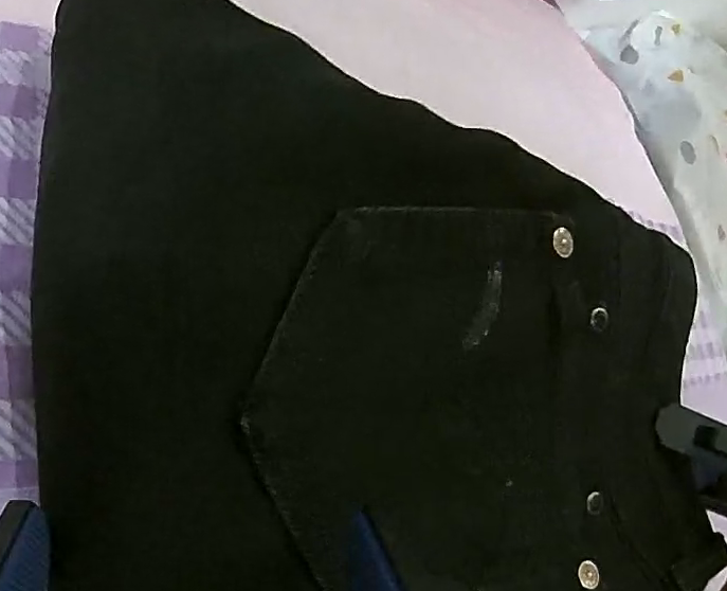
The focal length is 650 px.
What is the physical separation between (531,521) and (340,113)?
0.437ft

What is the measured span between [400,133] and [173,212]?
0.07 meters

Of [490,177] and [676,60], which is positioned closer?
[490,177]

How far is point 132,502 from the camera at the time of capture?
0.387 feet

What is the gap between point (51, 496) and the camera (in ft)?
0.37

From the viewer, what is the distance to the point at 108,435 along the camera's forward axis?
0.393ft

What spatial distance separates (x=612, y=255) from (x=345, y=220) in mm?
123

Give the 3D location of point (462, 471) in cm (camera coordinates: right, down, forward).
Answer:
(2.9, 4.7, 17.5)

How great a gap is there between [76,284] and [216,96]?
0.191 feet

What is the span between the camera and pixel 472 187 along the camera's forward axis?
191 millimetres

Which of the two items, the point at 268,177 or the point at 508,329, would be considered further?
the point at 508,329

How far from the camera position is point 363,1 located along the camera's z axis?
317 mm

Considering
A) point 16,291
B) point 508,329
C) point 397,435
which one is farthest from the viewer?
point 508,329

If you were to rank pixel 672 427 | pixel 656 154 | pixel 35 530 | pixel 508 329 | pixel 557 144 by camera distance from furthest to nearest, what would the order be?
pixel 656 154 → pixel 557 144 → pixel 672 427 → pixel 508 329 → pixel 35 530

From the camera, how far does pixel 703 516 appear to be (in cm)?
26.0

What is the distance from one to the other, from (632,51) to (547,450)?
33.07 inches

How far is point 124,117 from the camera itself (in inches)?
5.39

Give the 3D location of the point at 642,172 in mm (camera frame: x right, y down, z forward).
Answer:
(270, -117, 574)

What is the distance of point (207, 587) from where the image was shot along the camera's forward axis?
12.0cm

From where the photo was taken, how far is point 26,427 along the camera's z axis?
0.13m

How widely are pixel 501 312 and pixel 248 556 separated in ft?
0.34

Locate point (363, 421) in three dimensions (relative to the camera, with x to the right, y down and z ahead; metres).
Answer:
(0.000, 0.030, 0.154)

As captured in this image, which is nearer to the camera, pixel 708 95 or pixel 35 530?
pixel 35 530
